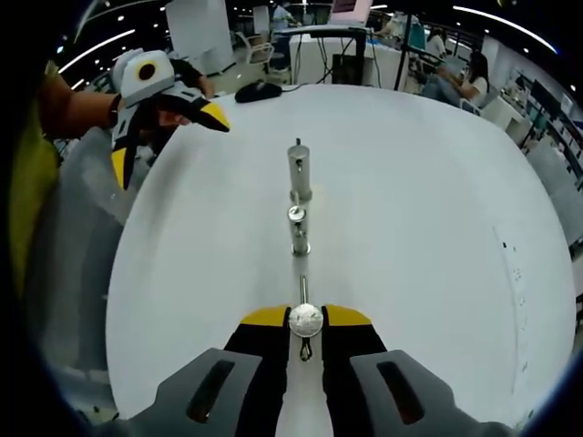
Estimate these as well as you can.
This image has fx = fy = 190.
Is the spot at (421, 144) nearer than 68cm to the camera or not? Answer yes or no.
Yes.
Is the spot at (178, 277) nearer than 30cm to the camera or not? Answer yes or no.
Yes.
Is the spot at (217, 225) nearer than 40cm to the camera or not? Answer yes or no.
Yes.
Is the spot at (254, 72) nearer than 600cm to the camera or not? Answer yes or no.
Yes.
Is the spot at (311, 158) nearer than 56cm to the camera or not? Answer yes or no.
Yes.
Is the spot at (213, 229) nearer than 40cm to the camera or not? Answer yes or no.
Yes.
